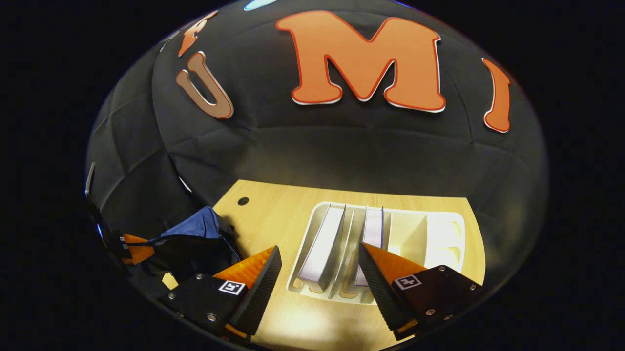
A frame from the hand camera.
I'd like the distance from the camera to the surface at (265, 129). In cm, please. 45.2 cm.
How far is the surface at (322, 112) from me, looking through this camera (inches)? 14.2 in.
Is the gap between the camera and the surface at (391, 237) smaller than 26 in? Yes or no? Yes.
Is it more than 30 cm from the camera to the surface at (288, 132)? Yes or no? Yes.
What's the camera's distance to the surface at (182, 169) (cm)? 69.4 cm.
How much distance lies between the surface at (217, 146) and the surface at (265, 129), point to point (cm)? 30.2 cm.
